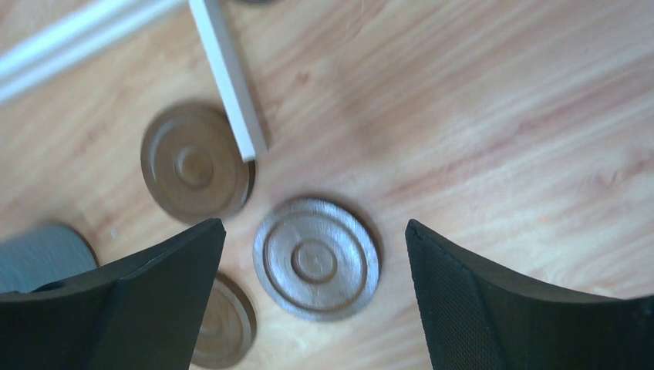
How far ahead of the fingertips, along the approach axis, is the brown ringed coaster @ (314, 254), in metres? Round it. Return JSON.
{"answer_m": 0.05}
